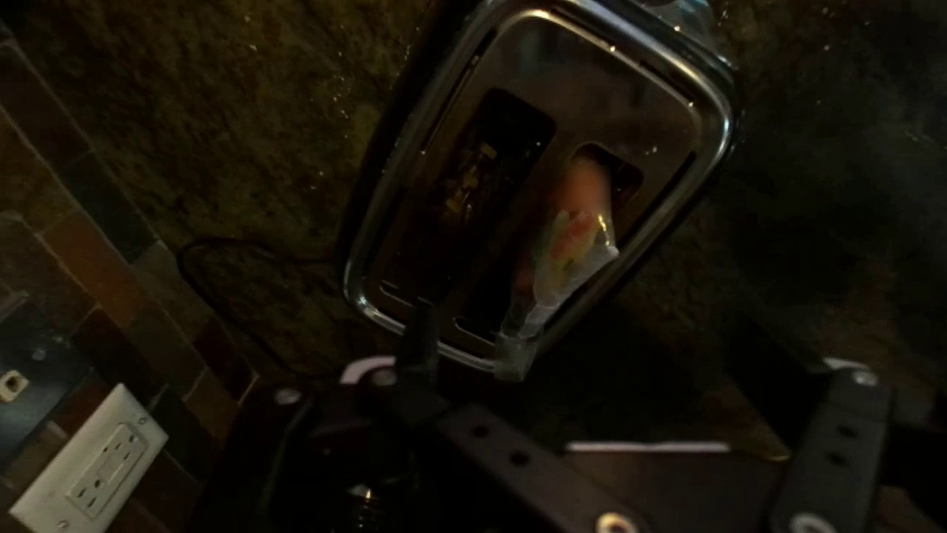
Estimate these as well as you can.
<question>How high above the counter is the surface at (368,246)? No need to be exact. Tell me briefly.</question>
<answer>Its height is 7 in.</answer>
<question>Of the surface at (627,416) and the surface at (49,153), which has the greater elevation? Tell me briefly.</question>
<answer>It's the surface at (49,153).</answer>
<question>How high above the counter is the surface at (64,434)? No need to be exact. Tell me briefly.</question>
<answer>It's 8 in up.</answer>
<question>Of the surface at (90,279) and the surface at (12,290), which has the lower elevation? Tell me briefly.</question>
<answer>It's the surface at (90,279).</answer>
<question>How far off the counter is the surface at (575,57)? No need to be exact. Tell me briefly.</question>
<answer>Its height is 7 in.</answer>
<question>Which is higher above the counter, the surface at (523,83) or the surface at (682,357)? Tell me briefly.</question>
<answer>It's the surface at (523,83).</answer>
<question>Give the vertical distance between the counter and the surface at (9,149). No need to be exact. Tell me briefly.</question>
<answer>Its height is 3 in.</answer>
